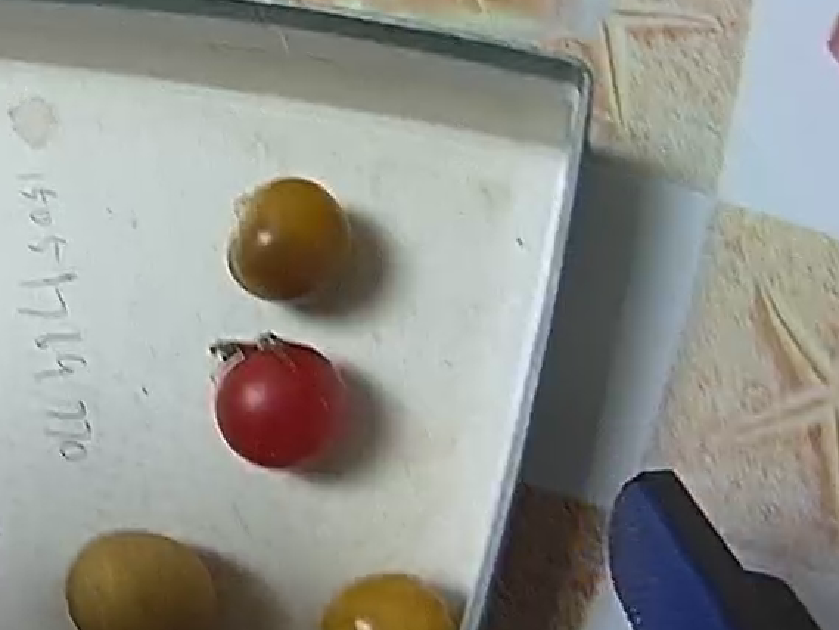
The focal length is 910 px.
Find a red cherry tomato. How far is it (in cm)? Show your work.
Location: (282, 393)
Endpoints: (214, 402), (344, 402)
Apparent span = 344 - 214 = 130 px
Physical span ~ 2.2 cm
Depth = focal length * physical span / apparent span = 910 * 2.2 / 130 = 15.4 cm
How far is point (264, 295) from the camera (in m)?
0.17
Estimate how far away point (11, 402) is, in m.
0.18
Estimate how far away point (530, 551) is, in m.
0.16
